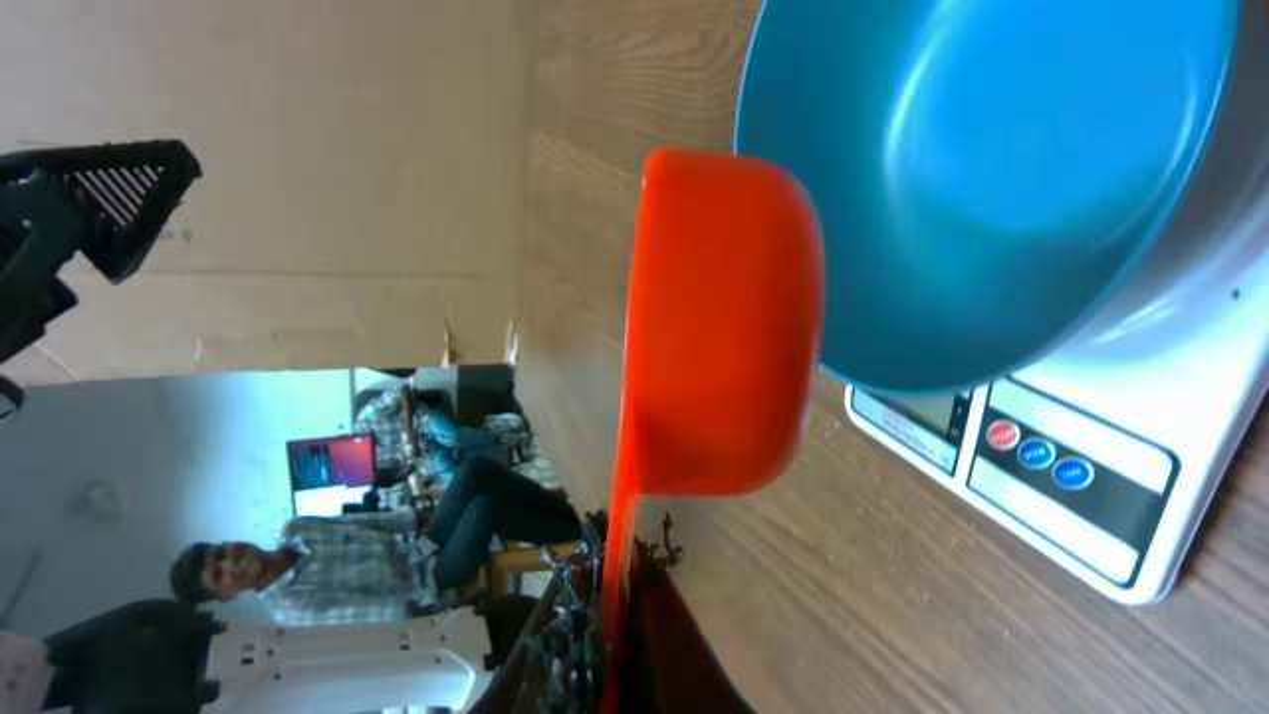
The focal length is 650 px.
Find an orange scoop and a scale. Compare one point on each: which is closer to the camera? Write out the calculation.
Orange scoop: pixel (724, 308), depth ≈ 8.8 cm
Scale: pixel (1085, 447), depth ≈ 21.9 cm
Comparison: 8.8 < 21.9
Answer: orange scoop
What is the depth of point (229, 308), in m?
0.849
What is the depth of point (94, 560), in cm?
384.3
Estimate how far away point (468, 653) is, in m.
0.499
